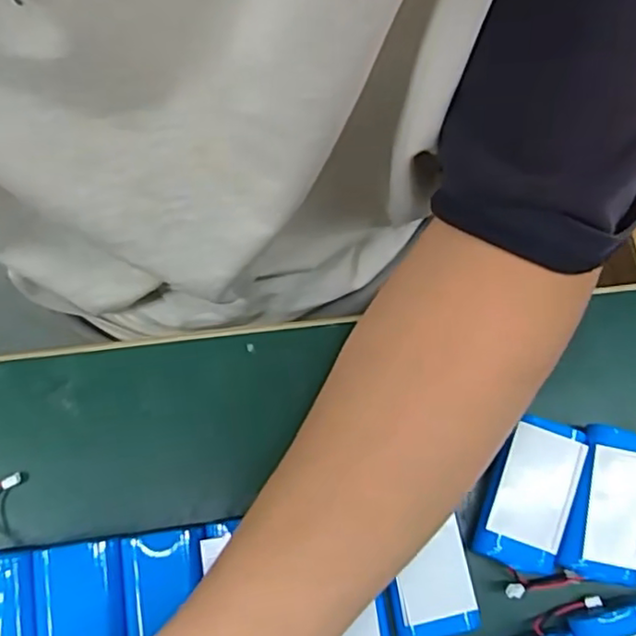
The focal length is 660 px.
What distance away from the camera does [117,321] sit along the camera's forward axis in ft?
1.615

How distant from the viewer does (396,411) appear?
242 millimetres

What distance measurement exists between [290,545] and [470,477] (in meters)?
0.076

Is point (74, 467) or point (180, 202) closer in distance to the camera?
point (74, 467)

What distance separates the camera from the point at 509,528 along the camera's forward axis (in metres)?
0.279

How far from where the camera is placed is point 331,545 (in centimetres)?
22.8

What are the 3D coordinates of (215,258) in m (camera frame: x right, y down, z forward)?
(-0.057, -0.033, 0.380)

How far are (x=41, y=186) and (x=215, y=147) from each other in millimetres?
89

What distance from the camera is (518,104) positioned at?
0.235m

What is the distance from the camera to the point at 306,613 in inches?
8.77

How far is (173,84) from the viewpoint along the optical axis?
11.04 inches

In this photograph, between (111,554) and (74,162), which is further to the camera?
(74,162)

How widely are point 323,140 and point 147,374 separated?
137 mm

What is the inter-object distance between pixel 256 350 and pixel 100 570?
0.389ft

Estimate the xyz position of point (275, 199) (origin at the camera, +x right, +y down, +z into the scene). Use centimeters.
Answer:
(-2.1, -5.9, 34.0)

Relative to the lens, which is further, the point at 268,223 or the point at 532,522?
the point at 268,223

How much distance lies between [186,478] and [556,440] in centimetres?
17.0

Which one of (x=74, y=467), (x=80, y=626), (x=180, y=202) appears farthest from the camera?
(x=180, y=202)

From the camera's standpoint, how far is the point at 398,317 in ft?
0.862

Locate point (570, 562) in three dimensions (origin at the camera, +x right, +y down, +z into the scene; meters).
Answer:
(0.111, 0.108, 0.279)

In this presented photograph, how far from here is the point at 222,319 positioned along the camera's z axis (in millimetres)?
473

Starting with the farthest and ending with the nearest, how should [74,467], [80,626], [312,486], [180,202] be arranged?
[180,202] > [74,467] > [80,626] > [312,486]

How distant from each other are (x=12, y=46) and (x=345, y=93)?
0.123 metres
